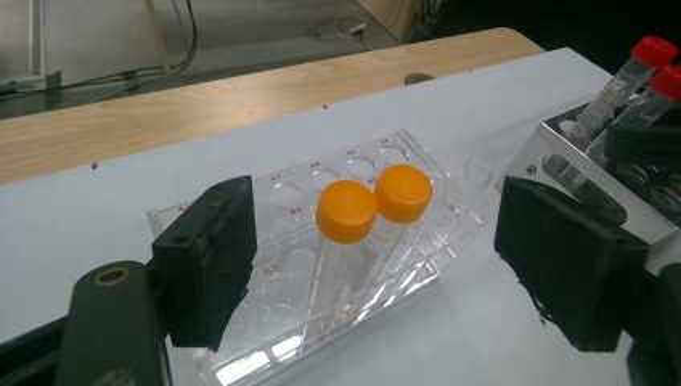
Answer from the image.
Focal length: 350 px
Would a robot be mistaken if it reported that the red cap at (654, 52) appears right of the orange cap at (346, 208) in the camera image? Answer: no
Suppose a radar at the camera lens pinged once. Would the echo off the red cap at (654, 52) arrive after the echo off the orange cap at (346, 208)? Answer: yes
Using pixel coordinates with the origin at the top-left corner, does the orange cap at (346, 208) have a smaller x value than the red cap at (654, 52)? Answer: yes
If a background remover erased everything farther away than the nearer of the orange cap at (346, 208) and the red cap at (654, 52), would the orange cap at (346, 208) be erased? Answer: no
